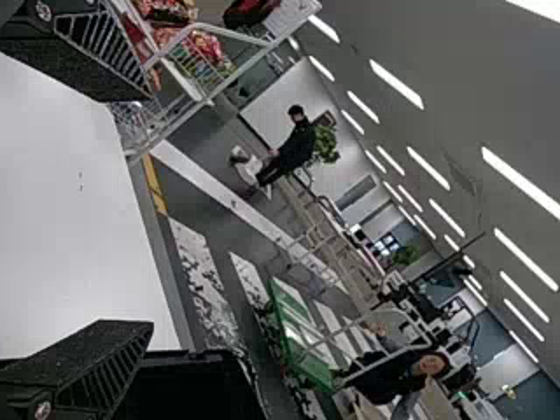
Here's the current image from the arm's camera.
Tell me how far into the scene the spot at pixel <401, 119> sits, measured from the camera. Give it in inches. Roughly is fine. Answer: 268 inches
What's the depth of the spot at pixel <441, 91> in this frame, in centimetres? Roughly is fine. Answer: 453 centimetres
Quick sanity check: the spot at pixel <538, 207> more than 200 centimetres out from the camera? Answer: yes
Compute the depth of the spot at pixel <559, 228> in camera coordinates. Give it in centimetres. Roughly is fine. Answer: 412 centimetres
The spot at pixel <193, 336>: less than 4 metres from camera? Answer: yes
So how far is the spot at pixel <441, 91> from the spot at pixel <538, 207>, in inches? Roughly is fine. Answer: 69 inches
